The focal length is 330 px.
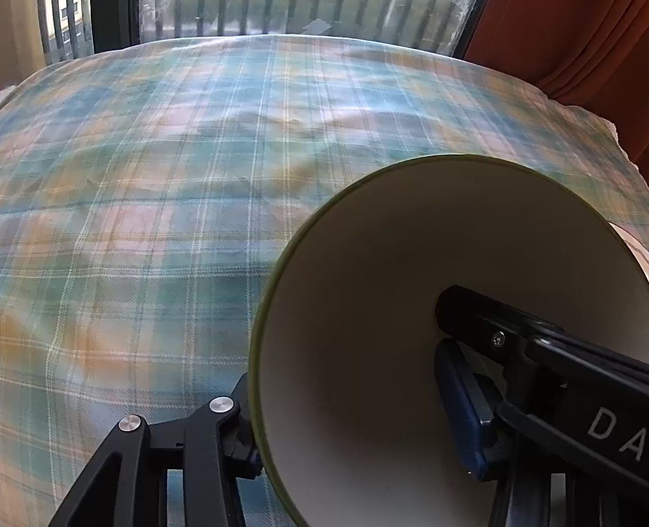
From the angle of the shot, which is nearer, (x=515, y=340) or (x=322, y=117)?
(x=515, y=340)

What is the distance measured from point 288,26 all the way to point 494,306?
0.67 meters

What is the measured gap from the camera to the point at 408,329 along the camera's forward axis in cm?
10.6

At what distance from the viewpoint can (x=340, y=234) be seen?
0.09 meters

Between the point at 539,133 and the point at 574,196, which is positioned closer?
the point at 574,196

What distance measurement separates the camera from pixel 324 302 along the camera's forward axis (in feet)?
0.29

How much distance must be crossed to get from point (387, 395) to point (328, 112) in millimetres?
263

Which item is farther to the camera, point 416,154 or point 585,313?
point 416,154

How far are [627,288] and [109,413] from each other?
22.4cm

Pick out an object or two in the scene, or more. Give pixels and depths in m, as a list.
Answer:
- plaid sheet [152, 206]: 0.194 m

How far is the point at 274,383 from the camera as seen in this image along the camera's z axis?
7.3 cm

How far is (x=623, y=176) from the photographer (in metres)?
0.38

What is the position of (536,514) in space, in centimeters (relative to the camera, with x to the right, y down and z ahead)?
(3.7, 4.8, 3.7)

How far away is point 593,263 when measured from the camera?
0.08 meters

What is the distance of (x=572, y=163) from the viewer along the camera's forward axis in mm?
337

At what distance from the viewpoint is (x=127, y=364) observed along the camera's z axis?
0.452 feet

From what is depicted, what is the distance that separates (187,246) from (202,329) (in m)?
0.05

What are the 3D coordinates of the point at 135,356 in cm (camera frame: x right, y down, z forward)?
(-9.7, 4.7, 14.1)
